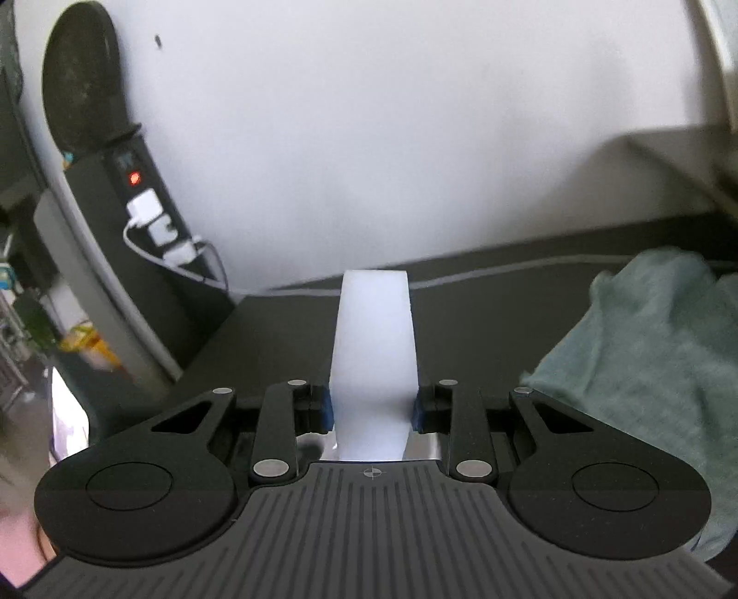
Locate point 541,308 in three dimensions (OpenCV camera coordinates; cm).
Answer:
(18.2, 1.7, 34.4)

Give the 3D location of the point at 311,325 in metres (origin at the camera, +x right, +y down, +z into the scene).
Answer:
(-0.092, 0.046, 0.488)

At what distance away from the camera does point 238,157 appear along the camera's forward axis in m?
0.546

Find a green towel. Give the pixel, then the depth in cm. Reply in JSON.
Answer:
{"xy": [645, 369], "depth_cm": 20.4}

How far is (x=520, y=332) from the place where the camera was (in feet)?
1.080

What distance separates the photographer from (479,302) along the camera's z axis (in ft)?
1.291

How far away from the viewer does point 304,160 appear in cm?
52.0

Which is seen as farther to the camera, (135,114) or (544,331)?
(135,114)

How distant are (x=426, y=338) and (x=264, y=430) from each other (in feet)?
1.039

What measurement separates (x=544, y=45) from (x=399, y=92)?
215 millimetres

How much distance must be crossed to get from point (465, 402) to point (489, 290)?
1.122 feet

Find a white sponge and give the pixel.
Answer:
(373, 350)

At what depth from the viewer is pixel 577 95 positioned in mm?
342

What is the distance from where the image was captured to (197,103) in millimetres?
494

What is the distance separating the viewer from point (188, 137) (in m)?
0.541

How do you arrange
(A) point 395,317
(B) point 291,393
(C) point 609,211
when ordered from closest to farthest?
(B) point 291,393 < (A) point 395,317 < (C) point 609,211

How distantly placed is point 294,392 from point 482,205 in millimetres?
461

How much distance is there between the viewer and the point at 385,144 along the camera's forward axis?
47.3 cm

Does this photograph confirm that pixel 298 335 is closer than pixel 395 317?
No
